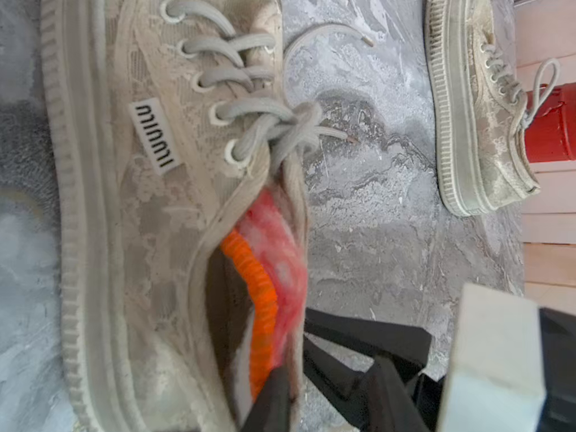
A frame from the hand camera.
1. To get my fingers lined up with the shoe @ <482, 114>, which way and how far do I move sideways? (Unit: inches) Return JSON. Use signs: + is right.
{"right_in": 5.8}
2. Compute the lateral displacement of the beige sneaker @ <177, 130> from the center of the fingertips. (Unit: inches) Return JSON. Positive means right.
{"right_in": -2.2}
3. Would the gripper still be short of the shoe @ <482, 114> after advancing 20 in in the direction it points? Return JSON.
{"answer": false}
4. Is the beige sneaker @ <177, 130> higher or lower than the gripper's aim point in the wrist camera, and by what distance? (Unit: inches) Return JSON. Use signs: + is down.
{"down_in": -1.4}
